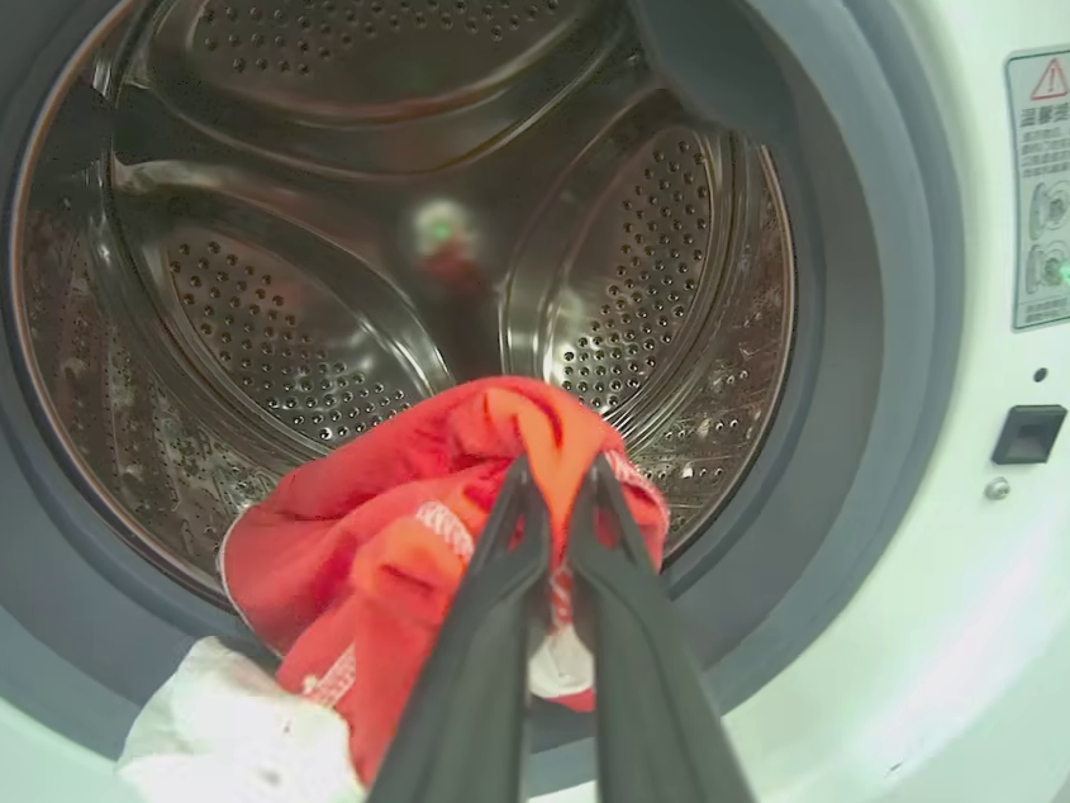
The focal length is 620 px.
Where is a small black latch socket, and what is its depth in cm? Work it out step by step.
Location: (1026, 433)
Endpoints: (1017, 464), (1040, 405)
Span in pixels = sqrt((1040 - 1017)^2 + (464 - 405)^2) = 63 px
Physical span: about 2.2 cm
Depth = focal length * physical span / span in pixels = 620 * 2.2 / 63 = 21.7 cm
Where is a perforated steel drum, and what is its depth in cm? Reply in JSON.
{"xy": [319, 179], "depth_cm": 47.5}
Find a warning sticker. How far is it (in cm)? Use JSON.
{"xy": [1051, 185], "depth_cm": 17.3}
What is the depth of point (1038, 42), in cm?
15.4
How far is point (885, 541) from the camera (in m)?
0.22
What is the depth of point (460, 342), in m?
0.54
